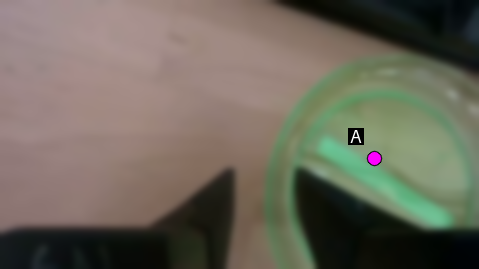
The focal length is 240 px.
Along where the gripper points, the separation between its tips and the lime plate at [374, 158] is 0.025m.
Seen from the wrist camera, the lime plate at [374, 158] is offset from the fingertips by 0.063m to the right.
